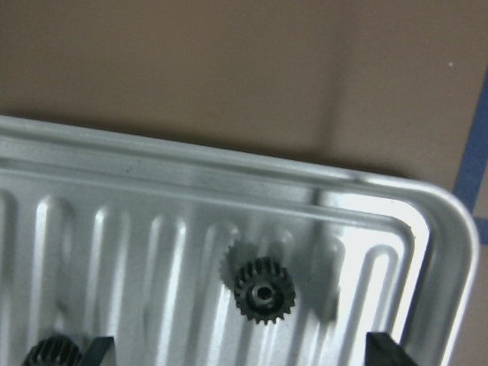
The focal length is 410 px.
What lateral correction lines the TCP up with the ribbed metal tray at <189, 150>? Left 18 mm
